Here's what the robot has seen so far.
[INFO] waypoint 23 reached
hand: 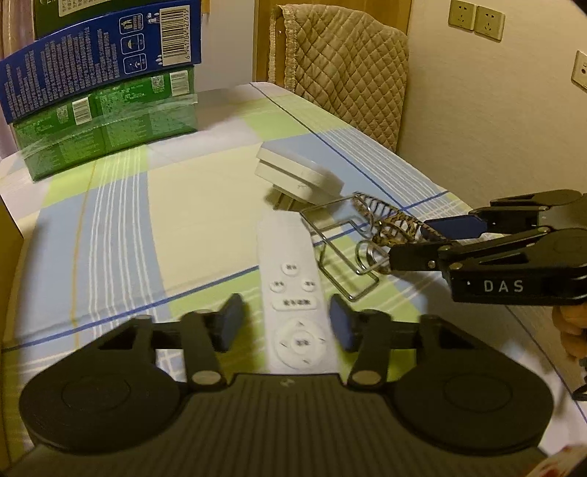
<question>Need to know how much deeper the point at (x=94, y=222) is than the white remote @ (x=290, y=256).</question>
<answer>0.036 metres</answer>
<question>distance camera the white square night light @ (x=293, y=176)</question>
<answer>0.200 metres</answer>
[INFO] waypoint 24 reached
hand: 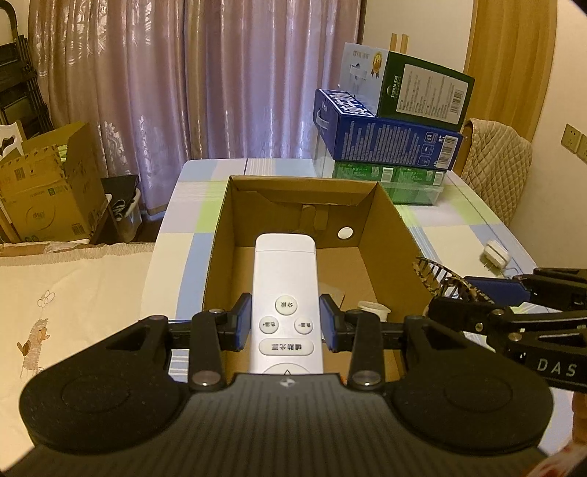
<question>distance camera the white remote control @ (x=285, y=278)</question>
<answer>0.157 metres</answer>
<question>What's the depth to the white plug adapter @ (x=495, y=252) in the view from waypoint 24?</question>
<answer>0.408 metres</answer>
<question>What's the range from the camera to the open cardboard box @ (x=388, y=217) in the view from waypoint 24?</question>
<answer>0.342 metres</answer>
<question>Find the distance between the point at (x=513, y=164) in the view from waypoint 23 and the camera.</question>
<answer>0.521 metres</answer>
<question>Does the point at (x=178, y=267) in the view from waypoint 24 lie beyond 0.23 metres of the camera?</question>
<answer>yes</answer>
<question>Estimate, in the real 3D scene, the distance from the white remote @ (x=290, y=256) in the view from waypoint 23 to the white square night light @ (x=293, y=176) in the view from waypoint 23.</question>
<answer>0.062 metres</answer>
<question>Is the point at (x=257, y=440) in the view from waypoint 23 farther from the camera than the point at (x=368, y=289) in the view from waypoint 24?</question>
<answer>no</answer>
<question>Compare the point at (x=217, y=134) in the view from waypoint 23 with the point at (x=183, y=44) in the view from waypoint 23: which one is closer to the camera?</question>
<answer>the point at (x=183, y=44) in the view from waypoint 23</answer>
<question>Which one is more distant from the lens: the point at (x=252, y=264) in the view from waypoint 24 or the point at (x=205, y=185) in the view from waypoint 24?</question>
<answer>the point at (x=205, y=185) in the view from waypoint 24</answer>
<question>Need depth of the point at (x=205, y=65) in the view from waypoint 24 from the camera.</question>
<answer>1.122 metres</answer>
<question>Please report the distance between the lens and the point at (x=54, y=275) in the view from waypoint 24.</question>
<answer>0.648 metres</answer>
